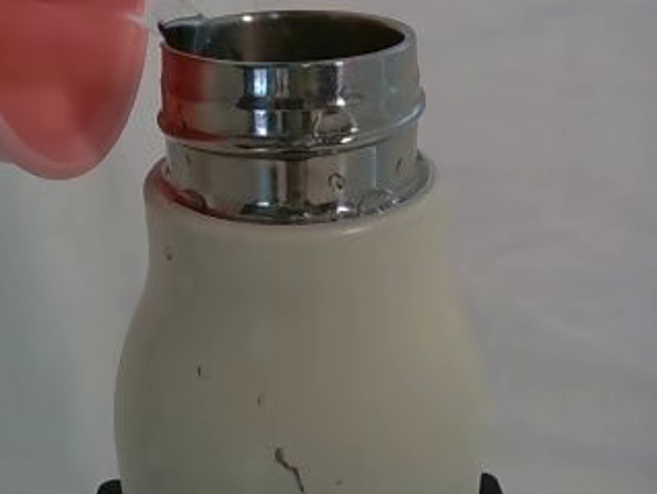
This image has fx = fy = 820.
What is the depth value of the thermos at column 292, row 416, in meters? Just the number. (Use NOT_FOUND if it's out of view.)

0.122

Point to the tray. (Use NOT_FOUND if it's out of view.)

NOT_FOUND

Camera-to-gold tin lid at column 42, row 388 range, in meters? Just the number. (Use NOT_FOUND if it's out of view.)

NOT_FOUND

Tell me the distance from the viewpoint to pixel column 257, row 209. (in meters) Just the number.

0.116

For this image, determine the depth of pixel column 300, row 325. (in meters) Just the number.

0.119

